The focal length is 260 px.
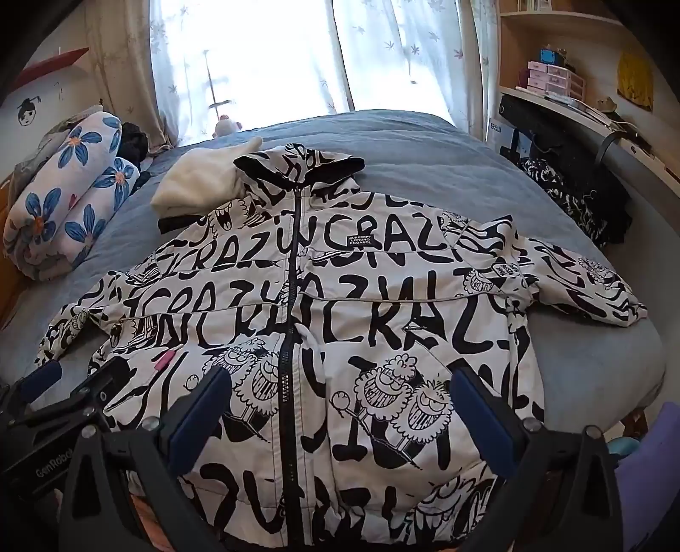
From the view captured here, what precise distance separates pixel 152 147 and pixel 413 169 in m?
1.50

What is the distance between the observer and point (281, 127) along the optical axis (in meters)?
1.04

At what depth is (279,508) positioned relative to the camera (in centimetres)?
15.8

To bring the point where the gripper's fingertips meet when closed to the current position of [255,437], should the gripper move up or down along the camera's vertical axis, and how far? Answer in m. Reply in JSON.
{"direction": "down", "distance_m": 0.089}

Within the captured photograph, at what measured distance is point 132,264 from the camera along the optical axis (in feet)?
1.55

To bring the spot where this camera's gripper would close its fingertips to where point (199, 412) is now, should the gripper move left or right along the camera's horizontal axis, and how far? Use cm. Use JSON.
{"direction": "left", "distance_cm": 5.3}

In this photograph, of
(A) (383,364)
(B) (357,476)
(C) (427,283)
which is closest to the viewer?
(B) (357,476)

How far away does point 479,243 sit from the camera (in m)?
0.39

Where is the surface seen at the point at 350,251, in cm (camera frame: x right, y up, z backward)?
(1.6, 6.4, -41.2)

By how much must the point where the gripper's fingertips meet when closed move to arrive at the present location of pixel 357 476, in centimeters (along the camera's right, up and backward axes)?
(1.2, -11.4, -4.3)

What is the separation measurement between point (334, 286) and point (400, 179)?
38.3 centimetres

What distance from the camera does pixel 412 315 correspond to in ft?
1.01

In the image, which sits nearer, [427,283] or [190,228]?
[427,283]

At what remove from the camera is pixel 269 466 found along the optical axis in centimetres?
17.6

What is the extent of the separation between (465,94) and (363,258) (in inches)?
49.59

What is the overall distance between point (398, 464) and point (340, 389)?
0.281 ft

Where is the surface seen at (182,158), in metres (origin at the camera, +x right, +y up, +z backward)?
(-0.466, 0.393, -0.585)

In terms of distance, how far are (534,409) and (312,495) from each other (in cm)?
22.0

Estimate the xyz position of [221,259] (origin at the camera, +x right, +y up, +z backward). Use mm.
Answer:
(-218, 60, -436)

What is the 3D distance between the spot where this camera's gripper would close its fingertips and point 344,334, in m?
0.17

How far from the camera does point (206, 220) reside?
0.50 meters

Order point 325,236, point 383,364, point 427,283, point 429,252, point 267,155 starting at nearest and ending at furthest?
point 383,364 < point 427,283 < point 429,252 < point 325,236 < point 267,155

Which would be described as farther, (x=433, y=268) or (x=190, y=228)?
(x=190, y=228)

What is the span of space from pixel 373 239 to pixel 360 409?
295 mm

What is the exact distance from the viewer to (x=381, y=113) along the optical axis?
41.15 inches

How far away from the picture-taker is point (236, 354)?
245 millimetres

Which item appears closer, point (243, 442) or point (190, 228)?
point (243, 442)
